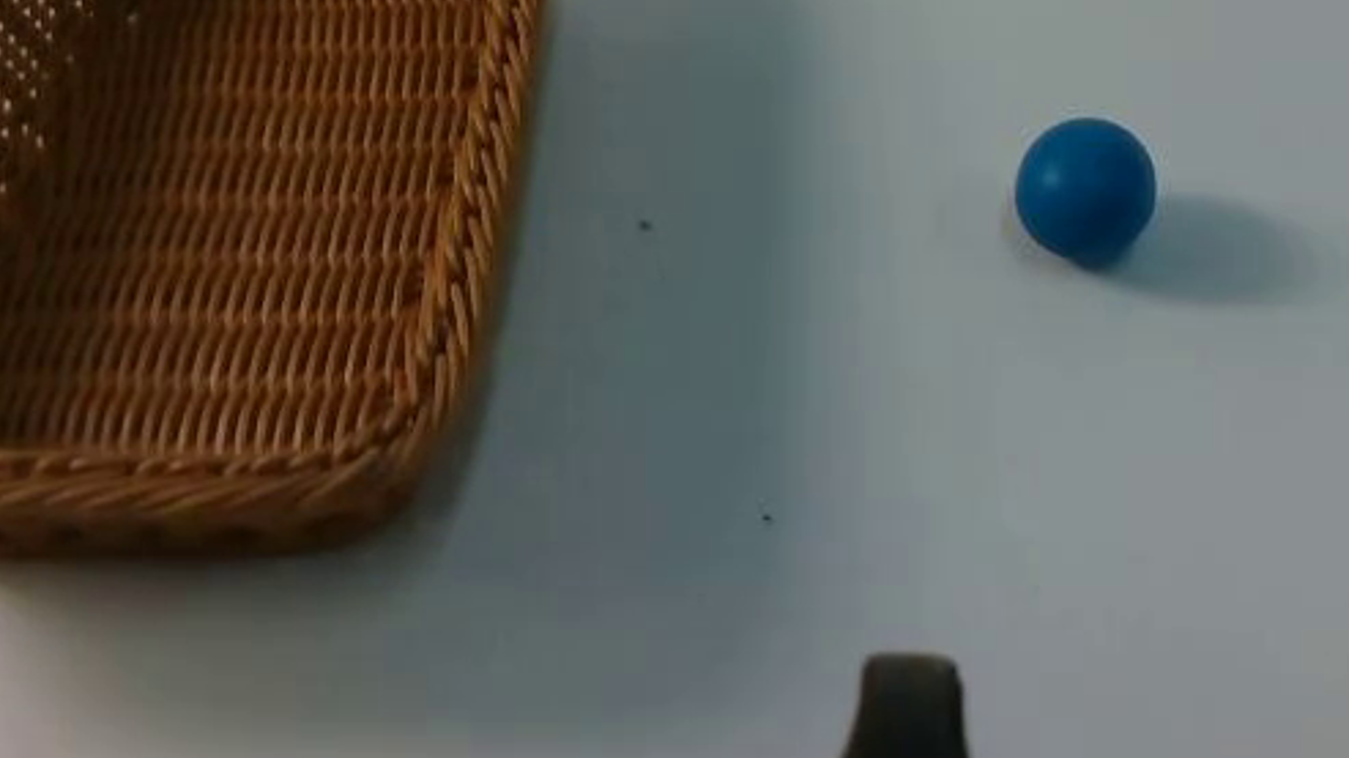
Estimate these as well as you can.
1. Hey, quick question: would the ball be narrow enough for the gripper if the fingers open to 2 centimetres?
nope
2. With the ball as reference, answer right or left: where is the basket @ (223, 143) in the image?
left
